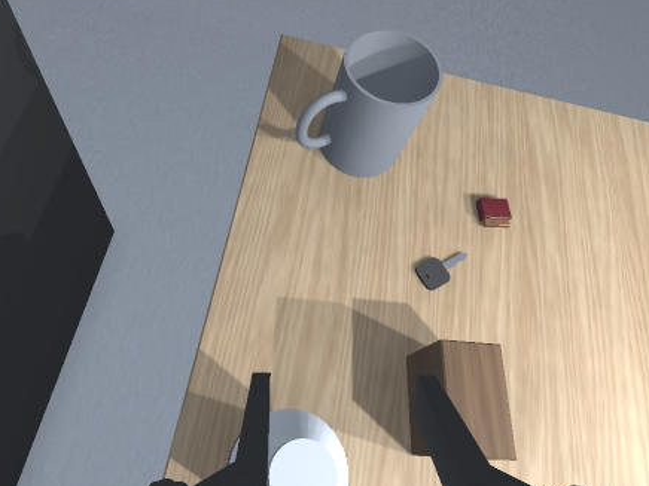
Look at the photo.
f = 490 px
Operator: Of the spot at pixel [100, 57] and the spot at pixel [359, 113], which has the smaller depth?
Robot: The spot at pixel [359, 113]
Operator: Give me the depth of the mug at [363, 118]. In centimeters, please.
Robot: 38.1 centimetres
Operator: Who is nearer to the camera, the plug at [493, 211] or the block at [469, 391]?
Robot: The block
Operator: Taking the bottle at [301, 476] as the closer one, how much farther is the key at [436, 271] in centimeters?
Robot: 21.6 centimetres
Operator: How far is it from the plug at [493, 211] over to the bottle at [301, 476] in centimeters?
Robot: 32.0 centimetres
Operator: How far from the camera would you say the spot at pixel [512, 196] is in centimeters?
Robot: 48.1 centimetres
